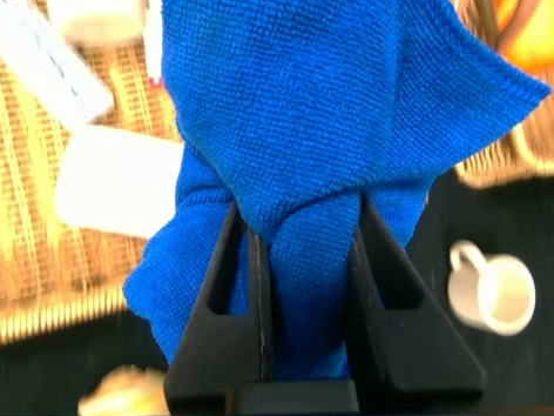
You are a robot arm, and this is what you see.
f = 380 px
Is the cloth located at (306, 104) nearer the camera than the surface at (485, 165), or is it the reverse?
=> The cloth located at (306, 104) is in front.
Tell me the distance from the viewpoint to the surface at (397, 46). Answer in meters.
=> That's 0.086 m.
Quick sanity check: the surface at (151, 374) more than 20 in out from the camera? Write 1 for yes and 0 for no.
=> 0
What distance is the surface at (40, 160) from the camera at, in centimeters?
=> Somewhere near 23.7 cm.
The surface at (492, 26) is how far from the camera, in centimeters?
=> Roughly 27.4 cm from the viewpoint.
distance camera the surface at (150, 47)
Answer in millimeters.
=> About 252 mm from the camera.
